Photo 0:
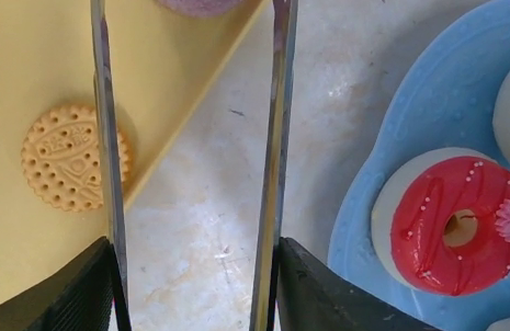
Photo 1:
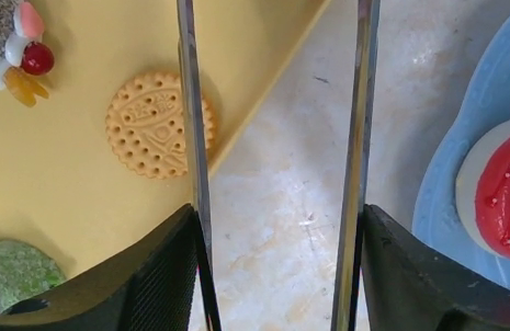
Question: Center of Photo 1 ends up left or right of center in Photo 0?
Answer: left

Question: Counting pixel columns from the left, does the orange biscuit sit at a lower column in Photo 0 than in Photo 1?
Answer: yes

